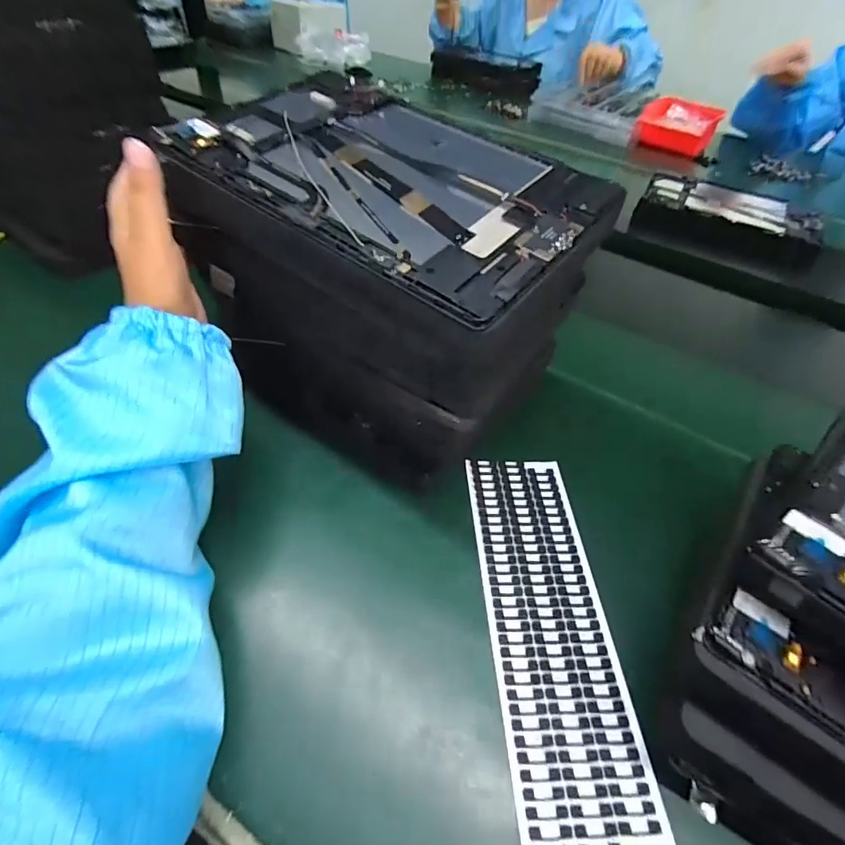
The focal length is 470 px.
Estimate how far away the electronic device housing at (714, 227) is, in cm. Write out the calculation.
Endpoints: (639, 198), (822, 248)
Actual size ≈ 27.8 cm
Apparent size = sqrt((822 - 639)^2 + (248 - 198)^2) = 190 px
Depth = focal length * actual size / apparent size = 470 * 27.8 / 190 = 68.8 cm
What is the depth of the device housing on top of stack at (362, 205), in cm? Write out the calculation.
Endpoints: (177, 121), (553, 268)
Actual size ≈ 23.2 cm
Apparent size = sqrt((553 - 177)^2 + (268 - 121)^2) = 404 px
Depth = focal length * actual size / apparent size = 470 * 23.2 / 404 = 27.0 cm
